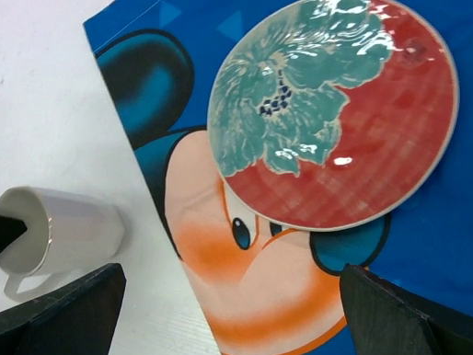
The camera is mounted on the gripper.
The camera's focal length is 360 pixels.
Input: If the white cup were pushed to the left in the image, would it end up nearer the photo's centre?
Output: no
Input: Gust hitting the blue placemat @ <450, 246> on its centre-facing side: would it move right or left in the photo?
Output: right
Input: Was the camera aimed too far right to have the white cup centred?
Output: yes
